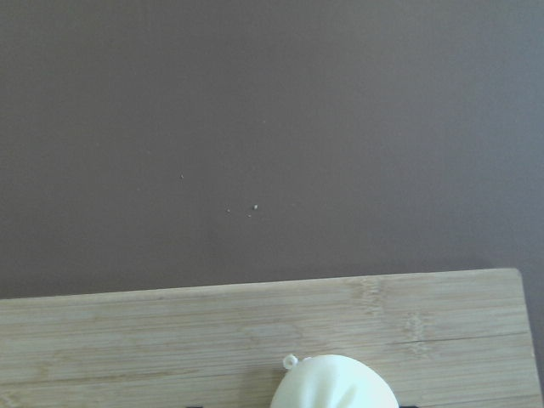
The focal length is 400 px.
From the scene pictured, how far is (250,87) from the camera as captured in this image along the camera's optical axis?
0.24 meters

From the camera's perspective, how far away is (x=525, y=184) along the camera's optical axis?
0.804 ft

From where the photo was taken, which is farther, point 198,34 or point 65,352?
point 198,34

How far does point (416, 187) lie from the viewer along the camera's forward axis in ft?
0.78

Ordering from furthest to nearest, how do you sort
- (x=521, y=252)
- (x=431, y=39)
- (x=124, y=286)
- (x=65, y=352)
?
(x=431, y=39) → (x=521, y=252) → (x=124, y=286) → (x=65, y=352)

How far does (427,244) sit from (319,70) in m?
0.12

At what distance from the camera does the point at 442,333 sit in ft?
0.68

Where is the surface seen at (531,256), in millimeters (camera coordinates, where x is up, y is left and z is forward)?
(-30, -155, 236)

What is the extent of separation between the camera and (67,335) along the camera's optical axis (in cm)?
18.9

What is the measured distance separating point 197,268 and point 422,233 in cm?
13.2

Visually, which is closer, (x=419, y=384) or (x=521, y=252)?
(x=419, y=384)

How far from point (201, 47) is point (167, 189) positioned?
9.1cm

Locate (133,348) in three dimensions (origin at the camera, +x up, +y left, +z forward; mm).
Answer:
(-68, 67, 191)

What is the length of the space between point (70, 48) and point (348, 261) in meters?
0.21

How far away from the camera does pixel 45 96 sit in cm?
22.8

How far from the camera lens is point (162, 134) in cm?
23.0

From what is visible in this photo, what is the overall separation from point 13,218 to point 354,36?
22.9 cm

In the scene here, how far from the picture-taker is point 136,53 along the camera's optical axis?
23.8cm

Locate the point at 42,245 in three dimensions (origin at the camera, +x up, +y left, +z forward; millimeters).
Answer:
(-21, 124, 213)

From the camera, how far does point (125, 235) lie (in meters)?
0.22

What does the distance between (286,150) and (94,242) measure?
120 millimetres

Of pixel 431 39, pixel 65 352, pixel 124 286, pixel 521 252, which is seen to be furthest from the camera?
pixel 431 39

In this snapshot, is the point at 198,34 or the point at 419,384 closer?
the point at 419,384
